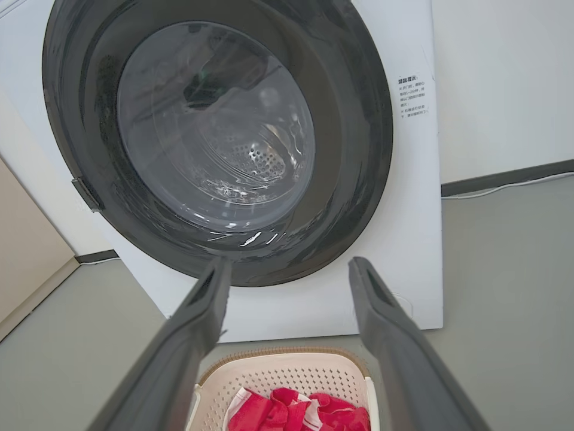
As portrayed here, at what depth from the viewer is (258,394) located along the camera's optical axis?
21.62 inches

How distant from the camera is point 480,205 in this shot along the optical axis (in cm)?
93.8

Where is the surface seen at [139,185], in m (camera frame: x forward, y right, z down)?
(0.508, -0.255, -0.052)

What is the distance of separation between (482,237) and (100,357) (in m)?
1.19

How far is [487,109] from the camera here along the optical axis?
899 mm

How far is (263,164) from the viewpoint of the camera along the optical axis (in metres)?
0.50

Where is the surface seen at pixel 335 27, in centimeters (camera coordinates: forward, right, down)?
(32.7, 5.2, -20.0)

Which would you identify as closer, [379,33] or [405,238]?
[379,33]

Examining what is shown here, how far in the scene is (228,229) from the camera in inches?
20.66

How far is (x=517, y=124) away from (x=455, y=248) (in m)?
0.45

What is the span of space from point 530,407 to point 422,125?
1.555ft

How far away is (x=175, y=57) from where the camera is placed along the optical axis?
40.5cm

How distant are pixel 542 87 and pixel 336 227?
0.85 metres

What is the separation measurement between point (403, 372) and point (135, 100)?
0.51 m

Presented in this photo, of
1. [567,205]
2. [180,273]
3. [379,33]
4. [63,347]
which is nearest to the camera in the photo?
[379,33]

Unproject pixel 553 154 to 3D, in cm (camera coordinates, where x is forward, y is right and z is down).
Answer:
(93.0, 85.1, -19.5)

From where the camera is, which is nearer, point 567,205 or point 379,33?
point 379,33

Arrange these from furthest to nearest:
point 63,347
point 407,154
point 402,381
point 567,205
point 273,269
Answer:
point 63,347, point 567,205, point 273,269, point 407,154, point 402,381

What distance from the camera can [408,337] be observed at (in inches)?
2.76

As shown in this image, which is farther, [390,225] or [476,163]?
[476,163]

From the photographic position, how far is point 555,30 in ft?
2.54

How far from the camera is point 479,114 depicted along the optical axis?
90.8 centimetres

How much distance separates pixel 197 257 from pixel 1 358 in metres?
1.15
